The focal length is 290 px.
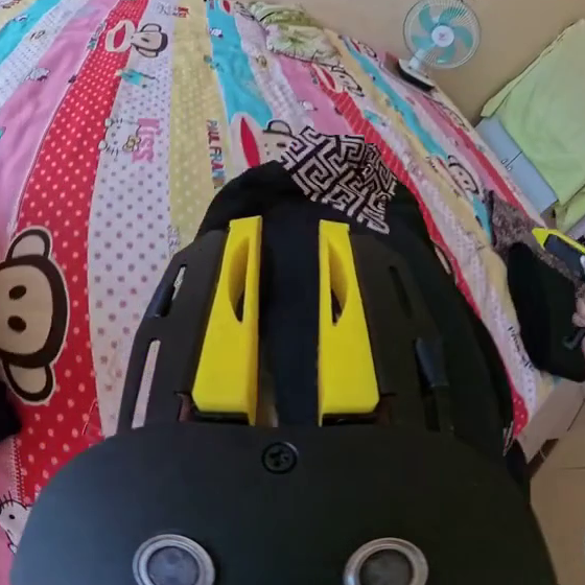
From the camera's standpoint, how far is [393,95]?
0.876 m

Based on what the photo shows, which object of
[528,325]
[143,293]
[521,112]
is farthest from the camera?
[521,112]

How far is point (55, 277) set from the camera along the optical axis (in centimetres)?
26.7

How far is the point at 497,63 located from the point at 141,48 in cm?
208.2

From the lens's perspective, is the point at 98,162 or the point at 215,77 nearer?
the point at 98,162

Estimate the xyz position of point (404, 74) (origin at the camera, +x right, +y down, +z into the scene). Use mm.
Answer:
(523, -960, 1034)

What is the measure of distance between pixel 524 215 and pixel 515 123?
1.317m

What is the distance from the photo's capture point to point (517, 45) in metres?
1.096

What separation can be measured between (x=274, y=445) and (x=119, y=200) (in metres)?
0.381

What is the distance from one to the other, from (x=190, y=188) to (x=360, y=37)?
4.423ft

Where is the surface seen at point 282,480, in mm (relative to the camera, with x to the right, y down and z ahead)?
(-2, 36, 51)

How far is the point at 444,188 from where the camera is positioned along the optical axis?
2.238 feet

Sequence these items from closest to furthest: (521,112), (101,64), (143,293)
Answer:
(143,293) < (101,64) < (521,112)

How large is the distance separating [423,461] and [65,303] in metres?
0.338

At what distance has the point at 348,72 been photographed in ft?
2.703

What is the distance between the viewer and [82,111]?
0.351 m

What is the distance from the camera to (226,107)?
1.622 feet

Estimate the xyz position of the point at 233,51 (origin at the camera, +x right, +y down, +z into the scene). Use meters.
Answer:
(-0.169, -0.650, 0.622)

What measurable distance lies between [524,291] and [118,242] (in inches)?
32.13

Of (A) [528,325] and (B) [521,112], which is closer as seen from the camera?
(A) [528,325]

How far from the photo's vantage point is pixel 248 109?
518mm

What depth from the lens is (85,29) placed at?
1.420 ft
